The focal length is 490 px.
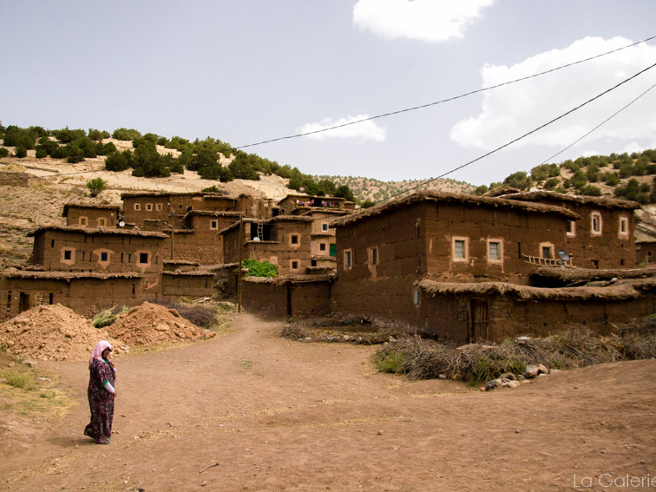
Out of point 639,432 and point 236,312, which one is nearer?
point 639,432

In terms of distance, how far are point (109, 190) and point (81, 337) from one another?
50.3m

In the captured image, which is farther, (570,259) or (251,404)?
(570,259)

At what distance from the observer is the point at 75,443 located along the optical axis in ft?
25.5

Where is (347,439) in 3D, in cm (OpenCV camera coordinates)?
(29, 282, 709)

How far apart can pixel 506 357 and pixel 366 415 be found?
4.66 metres

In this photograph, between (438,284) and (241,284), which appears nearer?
(438,284)

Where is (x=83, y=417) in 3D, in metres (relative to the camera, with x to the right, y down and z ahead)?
(-4.65, 3.27, 9.35)

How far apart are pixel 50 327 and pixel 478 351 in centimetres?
1390

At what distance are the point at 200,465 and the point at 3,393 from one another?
6.03 meters

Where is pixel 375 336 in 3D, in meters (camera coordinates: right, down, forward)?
(1.77, 3.37, 18.09)

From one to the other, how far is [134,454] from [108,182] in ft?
215

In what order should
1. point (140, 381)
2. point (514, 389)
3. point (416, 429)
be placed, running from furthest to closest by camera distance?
point (140, 381) → point (514, 389) → point (416, 429)

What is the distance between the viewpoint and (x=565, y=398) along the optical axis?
852 cm

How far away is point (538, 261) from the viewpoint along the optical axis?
20637 millimetres

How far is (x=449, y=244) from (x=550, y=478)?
1385cm

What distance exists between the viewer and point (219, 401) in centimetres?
1080

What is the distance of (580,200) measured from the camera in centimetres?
2686

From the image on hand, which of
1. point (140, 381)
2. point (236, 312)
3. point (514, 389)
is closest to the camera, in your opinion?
point (514, 389)

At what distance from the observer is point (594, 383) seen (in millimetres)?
9575

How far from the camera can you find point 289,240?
36252 millimetres

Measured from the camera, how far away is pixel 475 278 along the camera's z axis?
18.9 meters

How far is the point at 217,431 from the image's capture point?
8336 millimetres
